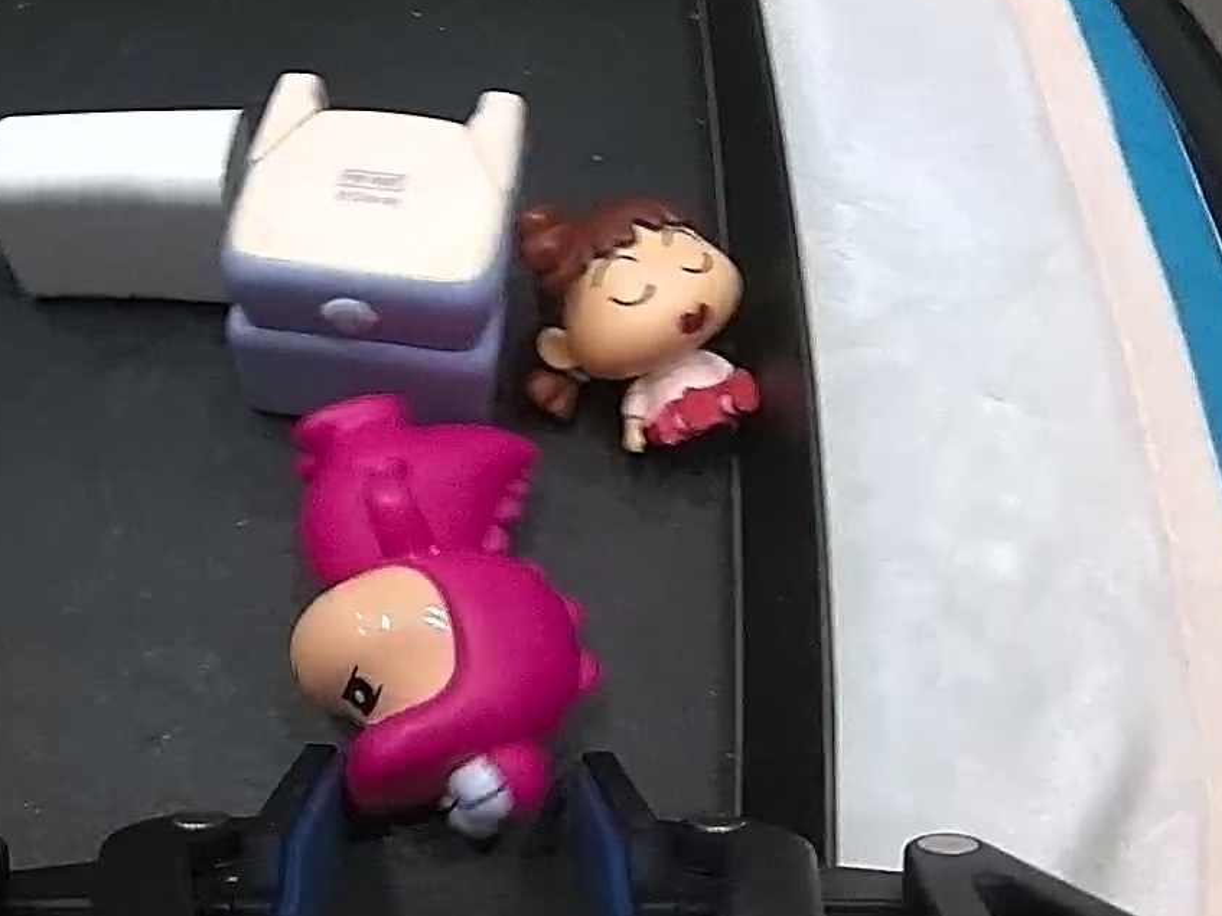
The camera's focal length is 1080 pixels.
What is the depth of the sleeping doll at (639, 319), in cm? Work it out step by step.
True size ≈ 4.2 cm
Edges: (631, 203), (648, 449)
Size in pixels = √((648 − 631)² + (449 − 203)²) = 247 px
Depth = focal length × true size ÷ size in pixels = 1080 × 4.2 ÷ 247 = 18.4 cm
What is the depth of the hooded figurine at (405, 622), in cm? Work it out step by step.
True size ≈ 3.4 cm
Edges: (291, 657), (548, 580)
Size in pixels = √((548 − 291)² + (657 − 580)²) = 268 px
Depth = focal length × true size ÷ size in pixels = 1080 × 3.4 ÷ 268 = 13.7 cm
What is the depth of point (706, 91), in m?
0.23
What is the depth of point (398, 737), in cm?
12.6
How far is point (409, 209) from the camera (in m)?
0.16
